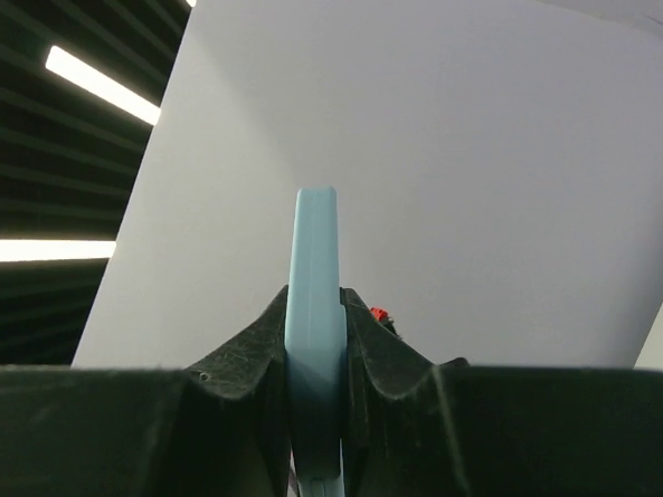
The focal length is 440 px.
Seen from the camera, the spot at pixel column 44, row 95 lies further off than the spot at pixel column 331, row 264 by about 71.3in.
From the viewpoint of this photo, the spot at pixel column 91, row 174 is 93.3in away.
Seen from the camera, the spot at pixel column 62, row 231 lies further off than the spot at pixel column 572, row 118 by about 64.5in.
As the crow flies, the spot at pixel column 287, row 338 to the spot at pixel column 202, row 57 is 32.8in.
